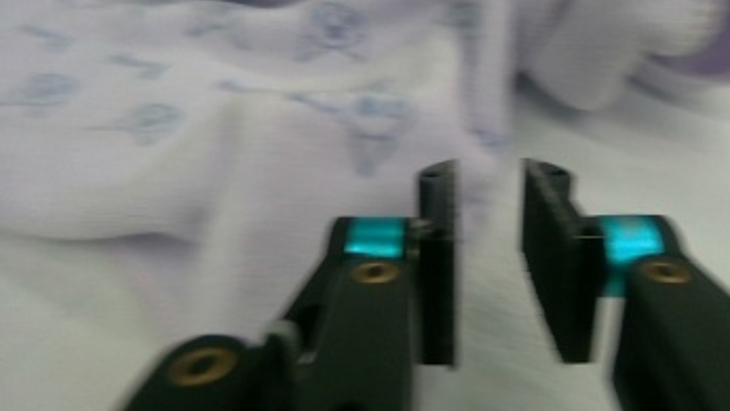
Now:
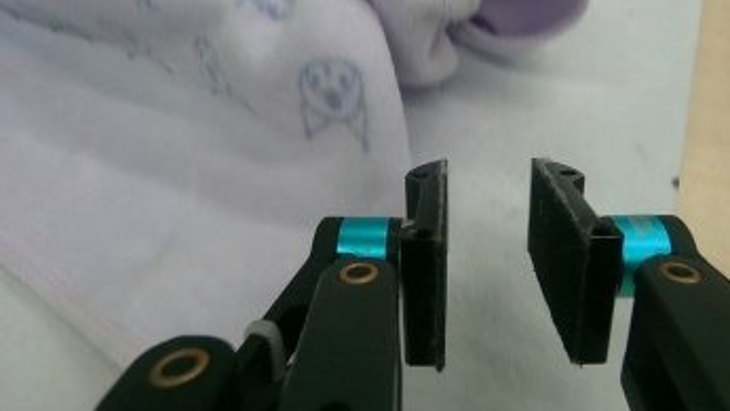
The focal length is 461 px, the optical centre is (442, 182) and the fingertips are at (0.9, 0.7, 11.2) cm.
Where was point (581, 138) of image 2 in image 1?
out of view
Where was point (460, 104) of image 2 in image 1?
[611, 132]
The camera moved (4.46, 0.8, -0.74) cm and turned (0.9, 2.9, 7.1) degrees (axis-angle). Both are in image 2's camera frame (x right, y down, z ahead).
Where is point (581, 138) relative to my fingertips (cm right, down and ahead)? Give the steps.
In image 1: out of view, so can't triangulate
Depth: about 16.0 cm
Right of the camera = (x - centre x) * depth / focal length = (581 - 442) * 16.0 / 461 = 4.8 cm
Down from the camera = (y - centre y) * depth / focal length = (138 - 182) * 16.0 / 461 = -1.5 cm
Offset = (right, down, depth) - fingertips = (4.8, -1.5, 16.0) - (0.9, 0.7, 11.2) = (3.9, -2.2, 4.8) cm
Is that point where the fingertips would close? no
